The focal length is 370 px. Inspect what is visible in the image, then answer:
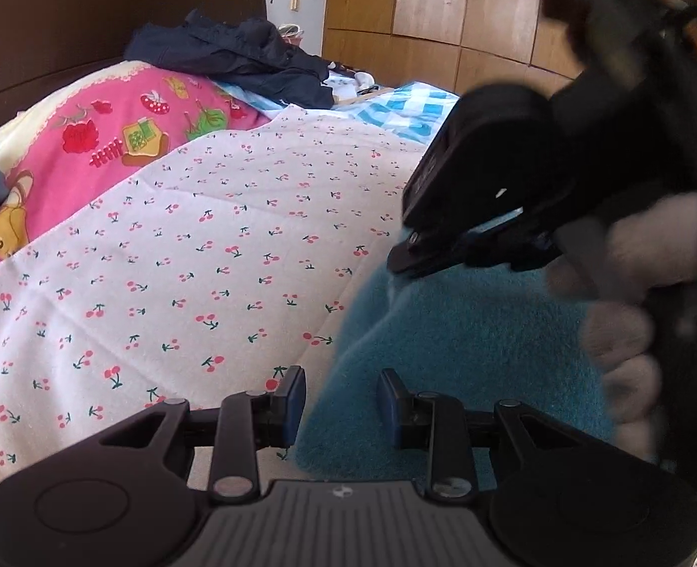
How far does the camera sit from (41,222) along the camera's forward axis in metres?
0.275

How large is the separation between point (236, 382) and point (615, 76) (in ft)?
0.714

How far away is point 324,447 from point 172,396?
0.100 metres

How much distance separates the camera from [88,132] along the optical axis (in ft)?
1.123

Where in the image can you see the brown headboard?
[63,6]

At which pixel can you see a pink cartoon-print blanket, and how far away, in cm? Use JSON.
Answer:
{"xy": [103, 141], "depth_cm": 35.2}

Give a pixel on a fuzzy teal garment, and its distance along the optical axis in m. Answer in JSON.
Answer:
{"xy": [464, 342], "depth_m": 0.167}

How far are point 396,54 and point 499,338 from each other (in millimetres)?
2203

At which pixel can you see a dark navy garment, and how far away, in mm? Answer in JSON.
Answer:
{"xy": [238, 56], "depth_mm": 576}

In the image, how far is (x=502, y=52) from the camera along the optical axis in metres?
1.692

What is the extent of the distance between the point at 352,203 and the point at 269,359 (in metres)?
0.214

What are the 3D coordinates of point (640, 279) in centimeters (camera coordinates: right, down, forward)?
(7.9, -0.1, 7.9)

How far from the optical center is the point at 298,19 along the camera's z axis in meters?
1.596

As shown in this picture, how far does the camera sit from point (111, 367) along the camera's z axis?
0.197 metres

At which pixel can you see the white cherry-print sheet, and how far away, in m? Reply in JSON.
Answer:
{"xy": [188, 252], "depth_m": 0.299}

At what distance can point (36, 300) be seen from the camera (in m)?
0.223

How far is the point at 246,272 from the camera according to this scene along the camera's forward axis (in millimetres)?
281

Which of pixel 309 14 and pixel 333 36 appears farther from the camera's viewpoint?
pixel 333 36

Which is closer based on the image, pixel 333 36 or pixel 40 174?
pixel 40 174

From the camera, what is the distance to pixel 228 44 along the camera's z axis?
1.789 feet

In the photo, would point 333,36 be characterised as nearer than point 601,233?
No

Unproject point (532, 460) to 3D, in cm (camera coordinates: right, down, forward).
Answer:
(3.7, 3.6, 6.3)
